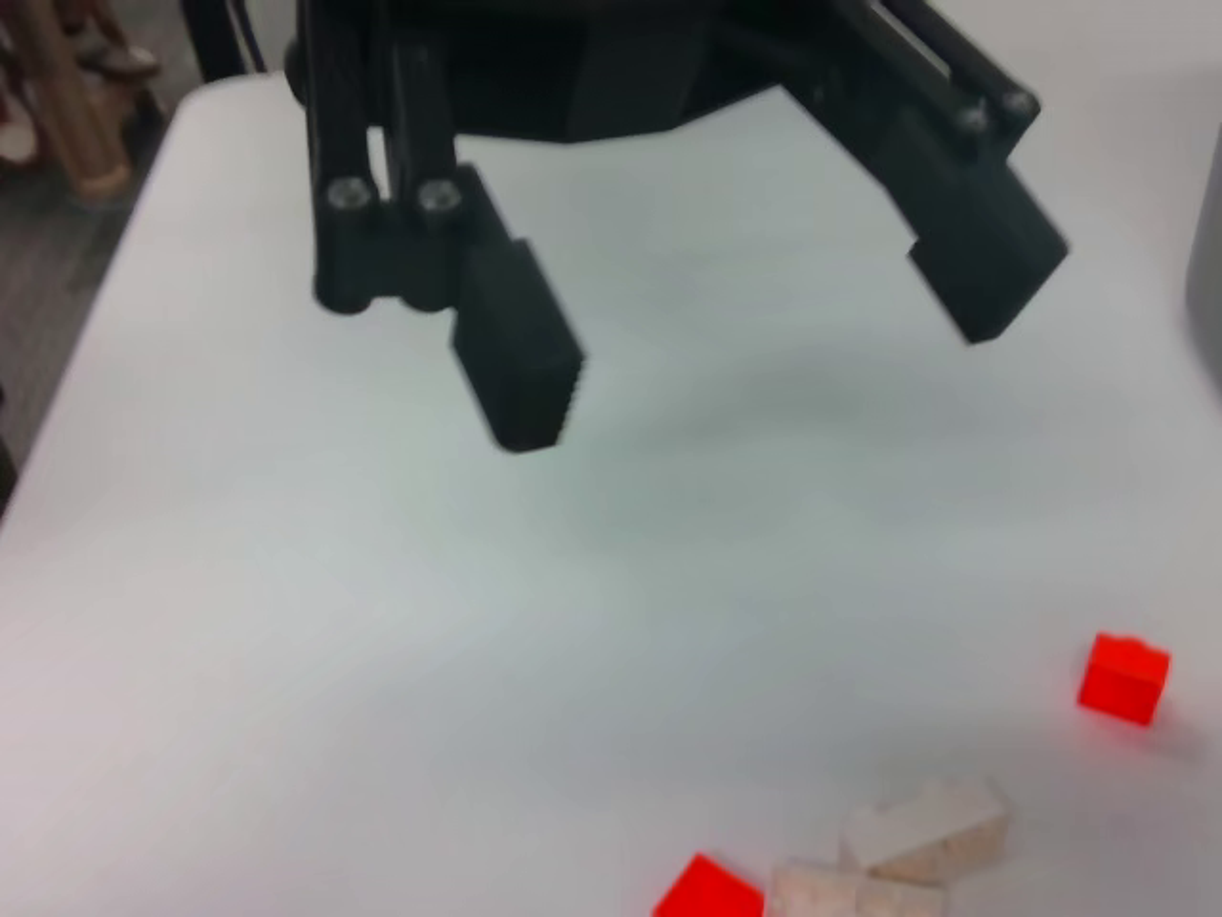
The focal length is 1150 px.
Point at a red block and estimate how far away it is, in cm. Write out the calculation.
Pixel: (1127, 669)
Edges: (1113, 713), (1137, 641)
Apparent span = √((1137 - 1113)² + (713 - 641)²) = 76 px
Real span ≈ 1.6 cm
Distance from the camera = focal length · real span / apparent span = 1150 · 1.6 / 76 = 24.2 cm
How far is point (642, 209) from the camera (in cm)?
42.9
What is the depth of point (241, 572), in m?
0.30
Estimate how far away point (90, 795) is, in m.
0.25
